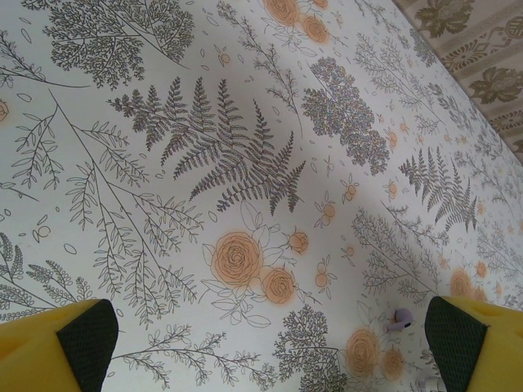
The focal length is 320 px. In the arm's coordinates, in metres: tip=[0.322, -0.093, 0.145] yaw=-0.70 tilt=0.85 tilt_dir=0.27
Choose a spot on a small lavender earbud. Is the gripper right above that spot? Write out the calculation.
Small lavender earbud: pixel (399, 320)
Spot straight below the gripper: (158, 288)
Error right in the image ≈ 0.224 m
Error up in the image ≈ -0.040 m
Image right, in the arm's axes = (cos(yaw), sin(yaw)) = (cos(-0.70), sin(-0.70)) = (0.765, -0.644)
Image up, in the arm's axes = (-sin(yaw), cos(yaw)) = (0.644, 0.765)
Move = error right × image right + error up × image up = 0.224 × (0.765, -0.644) + (-0.040) × (0.644, 0.765) = (0.146, -0.175) m
Goal = tip + move = (0.322, -0.093) + (0.146, -0.175) = (0.468, -0.268) m
Length of the move = √(0.146² + (-0.175)²) = 0.228 m
Lined up (within 0.02 m)? 0.228 ≥ 0.02, so no
